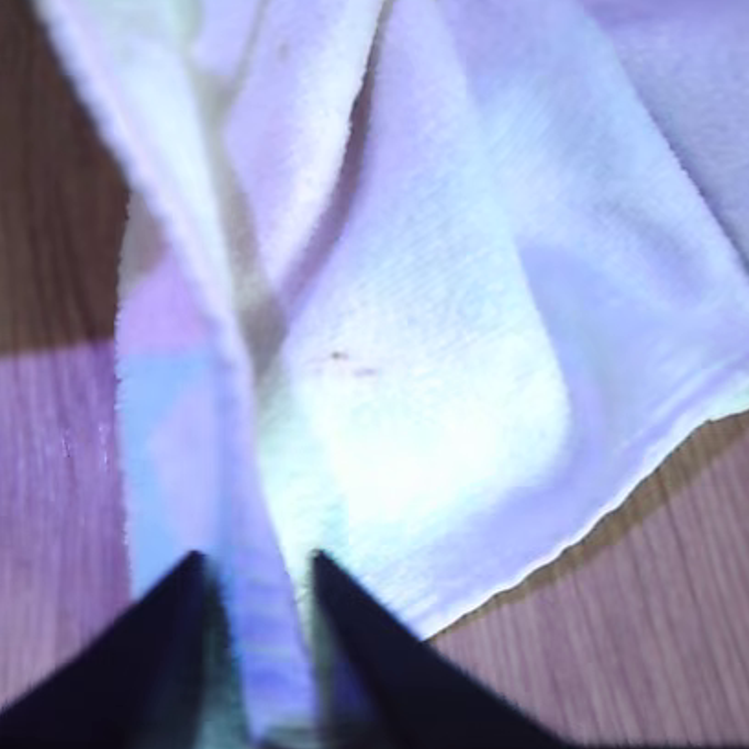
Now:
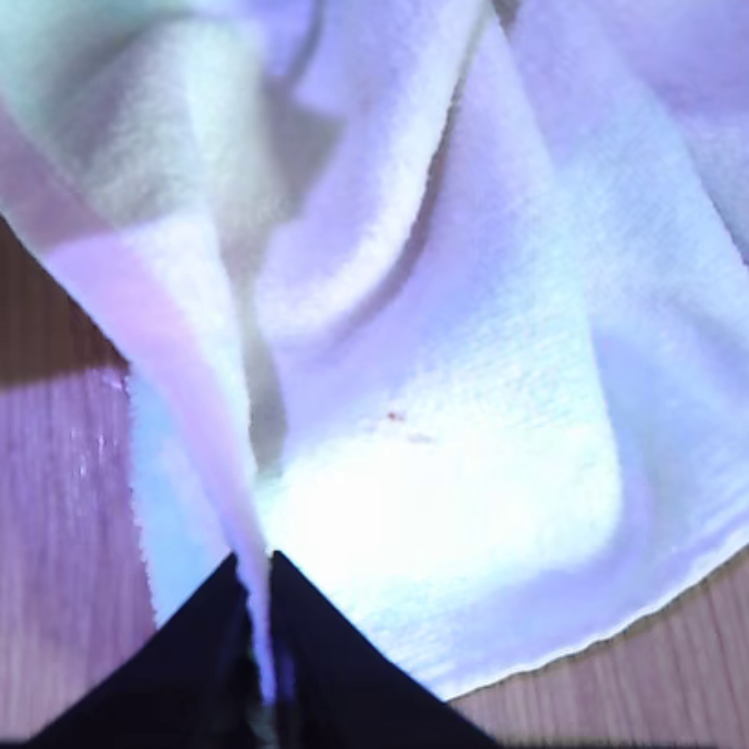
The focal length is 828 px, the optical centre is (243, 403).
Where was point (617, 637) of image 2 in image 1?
[581, 546]
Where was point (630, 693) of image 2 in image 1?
[590, 598]
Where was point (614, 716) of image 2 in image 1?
[574, 623]
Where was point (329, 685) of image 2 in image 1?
on the gripper
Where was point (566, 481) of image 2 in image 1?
[510, 386]
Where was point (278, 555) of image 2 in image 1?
moved
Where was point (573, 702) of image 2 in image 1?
[534, 609]
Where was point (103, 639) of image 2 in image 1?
[74, 569]
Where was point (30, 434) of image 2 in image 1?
out of view
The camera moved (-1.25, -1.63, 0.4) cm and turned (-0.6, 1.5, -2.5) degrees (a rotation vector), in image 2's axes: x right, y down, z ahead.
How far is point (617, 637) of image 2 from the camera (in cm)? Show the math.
In image 1: (581, 546)
Lens distortion: small
With the camera's turn undone = (581, 546) rotated by (0.6, -1.5, 2.5) degrees = (549, 550)
Parallax in y = 550 − 637 = -87 px
Pixels from centre = 550 − 403 = 147 px
Depth = (focal length × move down − pixels from centre × move ahead) / parallax = (828 × (-1.63) − 147 × 0.4) / (-87) = (-1349.64 − 58.8) / (-87) = -1408.44 / (-87) = 16.2 cm
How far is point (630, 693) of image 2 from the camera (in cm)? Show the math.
In image 1: (590, 598)
Lens distortion: small
With the camera's turn undone = (590, 598) rotated by (0.6, -1.5, 2.5) degrees = (555, 601)
Parallax in y = 601 − 693 = -92 px
Pixels from centre = 601 − 403 = 198 px
Depth = (focal length × move down − pixels from centre × move ahead) / parallax = (828 × (-1.63) − 198 × 0.4) / (-92) = (-1349.64 − 79.2) / (-92) = -1428.84 / (-92) = 15.5 cm
